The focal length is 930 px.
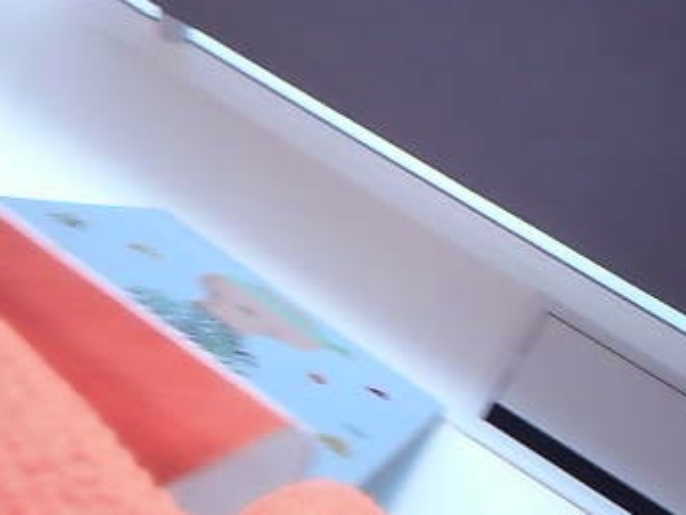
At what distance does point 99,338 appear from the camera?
215mm

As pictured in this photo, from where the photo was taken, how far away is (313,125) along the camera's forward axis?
0.616 metres

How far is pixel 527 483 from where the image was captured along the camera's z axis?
472 mm

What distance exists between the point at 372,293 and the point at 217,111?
0.168 metres

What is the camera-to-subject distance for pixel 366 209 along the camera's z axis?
0.575 m

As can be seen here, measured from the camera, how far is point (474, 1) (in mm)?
492

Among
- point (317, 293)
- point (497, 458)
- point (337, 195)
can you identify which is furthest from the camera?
point (337, 195)

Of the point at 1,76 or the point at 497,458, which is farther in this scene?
the point at 1,76

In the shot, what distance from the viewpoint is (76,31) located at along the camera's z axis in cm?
62.6

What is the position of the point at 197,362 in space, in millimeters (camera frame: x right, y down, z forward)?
(-31, 23, 205)

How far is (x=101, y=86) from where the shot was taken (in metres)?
0.597

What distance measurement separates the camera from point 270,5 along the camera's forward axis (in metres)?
0.571

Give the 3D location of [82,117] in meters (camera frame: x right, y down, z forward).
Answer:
(-0.158, -0.085, 0.576)

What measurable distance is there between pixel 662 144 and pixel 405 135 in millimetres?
162

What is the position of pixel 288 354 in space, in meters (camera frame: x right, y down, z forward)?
(-0.024, 0.043, 0.420)

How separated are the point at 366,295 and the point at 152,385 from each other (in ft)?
1.063

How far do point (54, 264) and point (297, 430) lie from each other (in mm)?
67

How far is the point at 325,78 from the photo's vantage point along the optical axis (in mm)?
583

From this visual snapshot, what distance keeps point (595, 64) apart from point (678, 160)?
0.225 ft

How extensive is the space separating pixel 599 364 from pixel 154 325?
1.238 ft

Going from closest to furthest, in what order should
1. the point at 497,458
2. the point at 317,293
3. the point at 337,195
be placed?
1. the point at 497,458
2. the point at 317,293
3. the point at 337,195

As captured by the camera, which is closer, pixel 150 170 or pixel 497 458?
pixel 497 458
